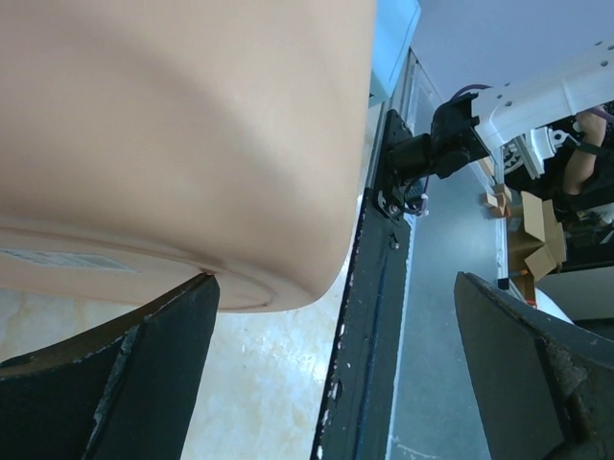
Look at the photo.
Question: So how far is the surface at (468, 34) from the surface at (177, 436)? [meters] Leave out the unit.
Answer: 0.839

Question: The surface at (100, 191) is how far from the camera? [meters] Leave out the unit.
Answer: 0.119

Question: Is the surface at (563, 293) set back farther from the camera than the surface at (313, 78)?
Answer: Yes.

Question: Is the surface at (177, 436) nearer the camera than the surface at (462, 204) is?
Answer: Yes.

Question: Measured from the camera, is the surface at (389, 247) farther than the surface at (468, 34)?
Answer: No.

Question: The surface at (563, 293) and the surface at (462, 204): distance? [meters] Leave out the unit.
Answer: 3.932

